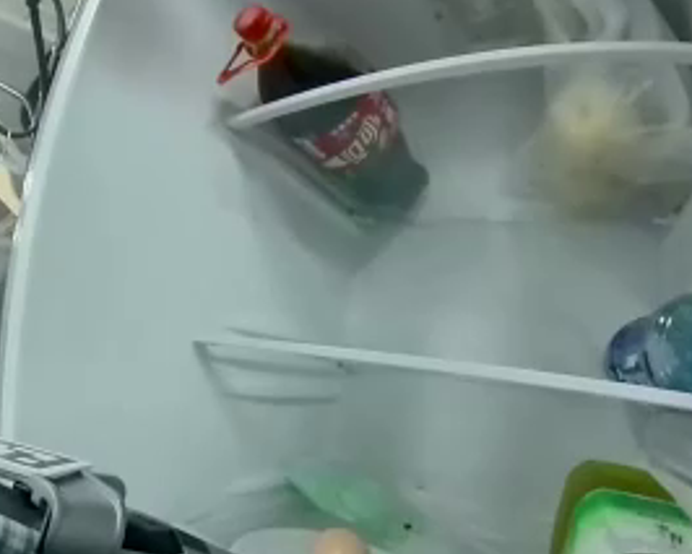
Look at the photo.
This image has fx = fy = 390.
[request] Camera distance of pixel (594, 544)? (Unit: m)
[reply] 0.159 metres.
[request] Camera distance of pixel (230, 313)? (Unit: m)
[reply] 0.354 metres.
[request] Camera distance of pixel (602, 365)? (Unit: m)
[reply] 0.408 metres.
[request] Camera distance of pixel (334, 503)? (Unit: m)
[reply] 0.366 metres.
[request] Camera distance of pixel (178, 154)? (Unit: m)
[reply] 0.309 metres.
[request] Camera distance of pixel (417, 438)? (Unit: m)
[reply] 0.472 metres.
